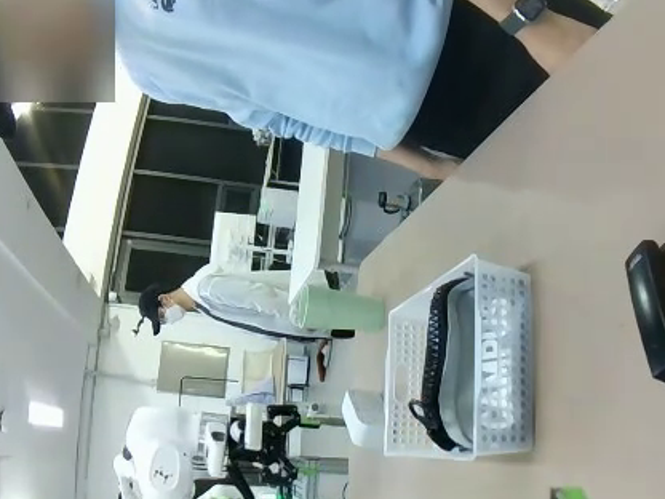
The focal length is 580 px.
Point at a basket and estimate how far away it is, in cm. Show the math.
Location: (504, 387)
Edge pixels: (458, 266), (458, 459)
Apparent size = 459 - 266 = 193 px
Actual size ≈ 21.2 cm
Distance from the camera = focal length · actual size / apparent size = 580 · 21.2 / 193 = 63.7 cm
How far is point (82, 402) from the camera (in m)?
4.552
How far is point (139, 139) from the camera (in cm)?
493.6
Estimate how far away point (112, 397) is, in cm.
478.6
